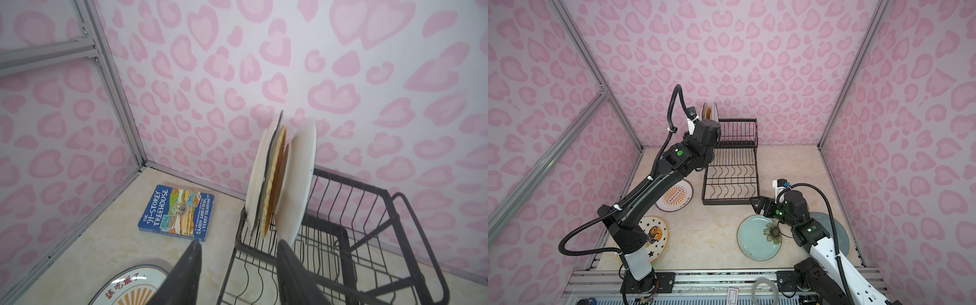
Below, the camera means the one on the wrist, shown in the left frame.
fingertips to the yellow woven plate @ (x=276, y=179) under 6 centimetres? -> No.
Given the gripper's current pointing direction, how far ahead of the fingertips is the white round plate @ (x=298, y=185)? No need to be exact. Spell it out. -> Ten centimetres.
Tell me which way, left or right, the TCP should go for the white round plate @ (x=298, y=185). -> Right.
